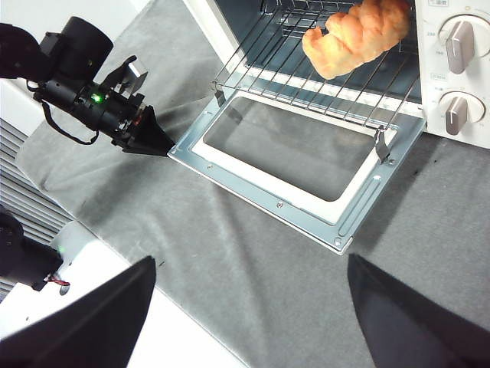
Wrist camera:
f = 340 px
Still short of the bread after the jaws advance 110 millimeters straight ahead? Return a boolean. true
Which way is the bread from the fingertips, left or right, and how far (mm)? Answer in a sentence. The lateral move that lines the hand up with the bread is 119 millimeters right.
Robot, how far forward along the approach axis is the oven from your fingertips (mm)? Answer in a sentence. Along where the gripper points, the separation between its tips and the oven is 337 millimeters.
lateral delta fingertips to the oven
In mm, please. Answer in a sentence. The left/right gap between the gripper fingers and the oven measures 71 millimeters right.
